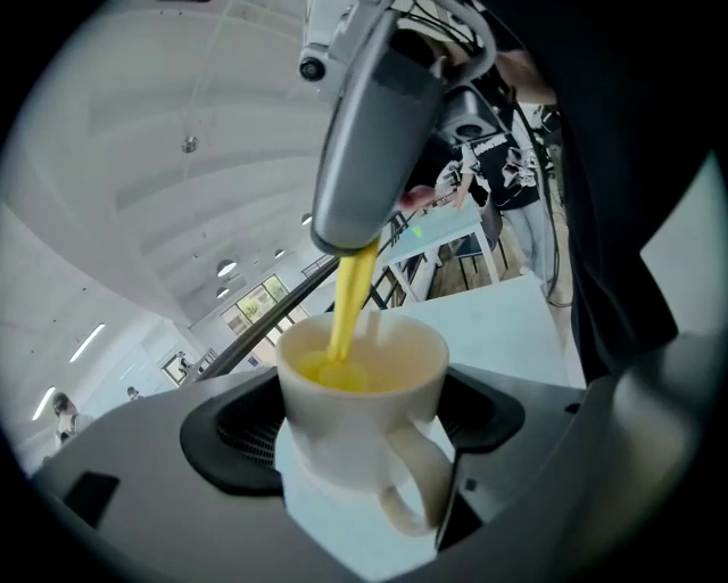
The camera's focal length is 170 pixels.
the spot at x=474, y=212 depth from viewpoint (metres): 1.02
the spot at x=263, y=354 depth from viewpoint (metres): 6.65
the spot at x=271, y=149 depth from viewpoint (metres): 2.89
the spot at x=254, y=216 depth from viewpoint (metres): 4.73
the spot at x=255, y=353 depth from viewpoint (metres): 6.48
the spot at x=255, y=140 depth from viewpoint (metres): 2.35
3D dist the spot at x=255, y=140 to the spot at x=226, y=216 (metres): 2.26
